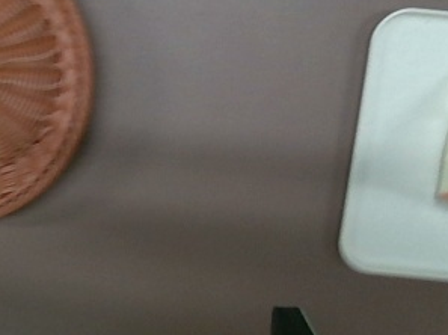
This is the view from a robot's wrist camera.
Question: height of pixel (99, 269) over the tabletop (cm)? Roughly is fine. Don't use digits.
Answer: Zero centimetres.

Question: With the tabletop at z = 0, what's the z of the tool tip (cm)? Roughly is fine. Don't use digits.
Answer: Forty-three centimetres.

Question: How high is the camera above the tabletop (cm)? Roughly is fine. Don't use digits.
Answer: Fifty-eight centimetres.

